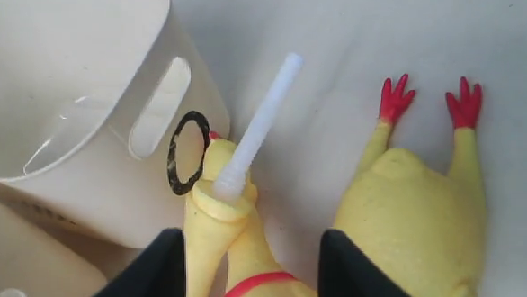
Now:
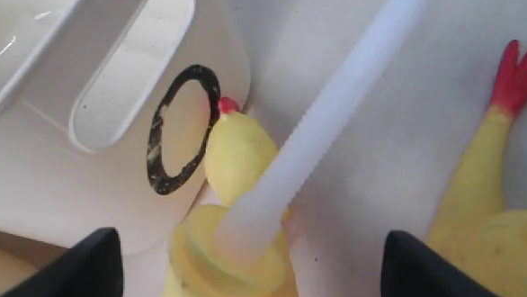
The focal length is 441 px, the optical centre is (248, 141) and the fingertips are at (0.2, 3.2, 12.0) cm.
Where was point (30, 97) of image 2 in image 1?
[112, 124]
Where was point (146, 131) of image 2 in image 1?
[166, 150]
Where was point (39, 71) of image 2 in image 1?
[117, 110]
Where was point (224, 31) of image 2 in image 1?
[209, 91]
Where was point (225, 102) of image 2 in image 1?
[213, 133]
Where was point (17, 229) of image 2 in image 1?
[95, 216]
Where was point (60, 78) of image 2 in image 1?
[125, 115]
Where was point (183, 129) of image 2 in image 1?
[187, 152]
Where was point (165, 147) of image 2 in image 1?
[178, 162]
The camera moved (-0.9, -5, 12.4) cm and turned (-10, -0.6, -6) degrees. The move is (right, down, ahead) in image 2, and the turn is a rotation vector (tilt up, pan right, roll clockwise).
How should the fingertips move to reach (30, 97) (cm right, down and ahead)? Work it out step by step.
Match in image 1: (112, 124)
Lens distortion: small
With the camera's turn undone = (112, 124) rotated by (10, 0.6, 6) degrees = (120, 32)
Parallax in x = 120 - 30 = 90 px
Pixels from centre = 120 - 248 = -128 px
Depth = (focal length * move right - pixels from centre * move ahead) / parallax = (441 * (-0.9) - (-128) * 12.4) / 90 = (-396.9 - (-1587.2)) / 90 = 1190.3 / 90 = 13.2 cm
Right of the camera = (x - centre x) * depth / focal length = (30 - 248) * 13.2 / 441 = -6.5 cm
Down from the camera = (y - centre y) * depth / focal length = (97 - 141) * 13.2 / 441 = -1.3 cm
Offset = (right, down, depth) - fingertips = (-6.5, -1.3, 13.2) - (0.2, 3.2, 12.0) = (-6.7, -4.5, 1.2) cm
If I closed now, would that point be between the fingertips? no
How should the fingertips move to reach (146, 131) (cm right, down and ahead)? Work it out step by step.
Match in image 1: (166, 150)
Lens distortion: small
With the camera's turn undone = (166, 150) rotated by (10, 0.6, 6) degrees = (173, 64)
Parallax in y = 64 - 131 = -67 px
Pixels from centre = 64 - 141 = -77 px
Depth = (focal length * move down - pixels from centre * move ahead) / parallax = (441 * (-5) - (-77) * 12.4) / (-67) = (-2205 - (-954.8)) / (-67) = -1250.2 / (-67) = 18.7 cm
Right of the camera = (x - centre x) * depth / focal length = (146 - 248) * 18.7 / 441 = -4.3 cm
Down from the camera = (y - centre y) * depth / focal length = (131 - 141) * 18.7 / 441 = -0.4 cm
Offset = (right, down, depth) - fingertips = (-4.3, -0.4, 18.7) - (0.2, 3.2, 12.0) = (-4.5, -3.6, 6.7) cm
If I closed now, would that point be between the fingertips? no
